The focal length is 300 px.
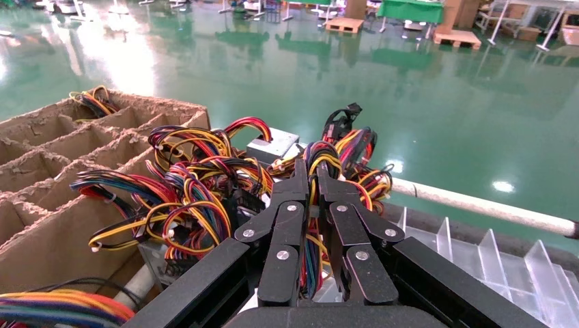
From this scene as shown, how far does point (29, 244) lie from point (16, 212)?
3.92 inches

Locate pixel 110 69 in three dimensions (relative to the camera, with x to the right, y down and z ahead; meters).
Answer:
(-2.118, -1.142, 3.459)

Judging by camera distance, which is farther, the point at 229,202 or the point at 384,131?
the point at 384,131

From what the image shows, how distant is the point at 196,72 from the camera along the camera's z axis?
356.9 cm

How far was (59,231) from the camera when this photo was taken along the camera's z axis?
31.8cm

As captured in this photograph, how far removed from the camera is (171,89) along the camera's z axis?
10.322 feet

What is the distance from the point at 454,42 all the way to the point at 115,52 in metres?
5.749

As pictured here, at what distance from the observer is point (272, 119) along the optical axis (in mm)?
2757

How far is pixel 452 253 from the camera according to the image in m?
0.529

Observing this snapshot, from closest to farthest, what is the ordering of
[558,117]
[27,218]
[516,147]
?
1. [27,218]
2. [516,147]
3. [558,117]

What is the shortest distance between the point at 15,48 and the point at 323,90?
3.981m

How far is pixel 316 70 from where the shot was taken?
3.909 metres

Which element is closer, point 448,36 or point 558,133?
point 558,133

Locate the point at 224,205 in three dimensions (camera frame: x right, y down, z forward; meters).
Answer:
(-0.085, 0.048, 0.376)

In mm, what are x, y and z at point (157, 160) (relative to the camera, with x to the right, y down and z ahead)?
(-179, -8, 395)

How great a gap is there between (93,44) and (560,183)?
5.464m

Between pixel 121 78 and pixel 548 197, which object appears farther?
pixel 121 78

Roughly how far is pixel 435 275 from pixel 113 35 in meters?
5.627

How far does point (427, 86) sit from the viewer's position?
3.689 metres

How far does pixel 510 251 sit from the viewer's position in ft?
1.766

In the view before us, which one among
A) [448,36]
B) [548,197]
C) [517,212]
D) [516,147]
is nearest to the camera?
[517,212]

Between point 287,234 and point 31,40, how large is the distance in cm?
565.3

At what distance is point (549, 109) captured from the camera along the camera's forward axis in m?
3.340
